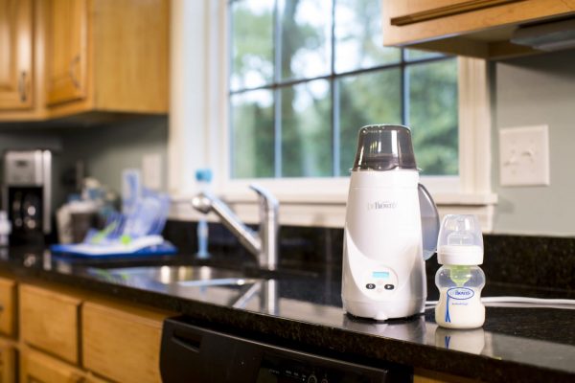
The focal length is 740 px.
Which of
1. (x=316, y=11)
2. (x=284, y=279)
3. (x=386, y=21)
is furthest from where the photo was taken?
(x=316, y=11)

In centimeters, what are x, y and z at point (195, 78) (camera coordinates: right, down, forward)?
(-32, -39, 260)

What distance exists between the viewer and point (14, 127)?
3.28 meters

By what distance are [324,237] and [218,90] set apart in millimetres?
871

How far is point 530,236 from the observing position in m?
1.49

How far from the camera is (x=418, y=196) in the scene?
119 cm

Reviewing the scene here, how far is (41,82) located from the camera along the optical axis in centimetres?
285

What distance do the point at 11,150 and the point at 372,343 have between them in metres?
2.40

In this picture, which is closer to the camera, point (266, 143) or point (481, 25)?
point (481, 25)

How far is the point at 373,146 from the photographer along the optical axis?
3.80ft

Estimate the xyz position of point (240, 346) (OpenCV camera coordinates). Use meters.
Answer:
(-0.08, 0.26, 1.23)

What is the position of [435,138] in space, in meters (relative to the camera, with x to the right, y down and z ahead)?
(0.44, -0.16, 2.19)

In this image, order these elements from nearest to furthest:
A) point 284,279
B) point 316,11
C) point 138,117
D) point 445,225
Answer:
point 445,225, point 284,279, point 316,11, point 138,117

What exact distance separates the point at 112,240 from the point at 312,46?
89cm

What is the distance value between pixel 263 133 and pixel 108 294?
964mm

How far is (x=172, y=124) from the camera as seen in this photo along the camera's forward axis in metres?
2.61

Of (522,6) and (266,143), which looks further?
(266,143)

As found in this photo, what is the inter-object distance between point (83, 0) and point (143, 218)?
78cm

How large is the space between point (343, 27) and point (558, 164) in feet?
3.02

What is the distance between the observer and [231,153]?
2607mm

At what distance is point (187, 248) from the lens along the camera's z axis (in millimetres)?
2525

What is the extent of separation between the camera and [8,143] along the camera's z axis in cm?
327

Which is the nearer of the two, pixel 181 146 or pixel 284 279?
pixel 284 279
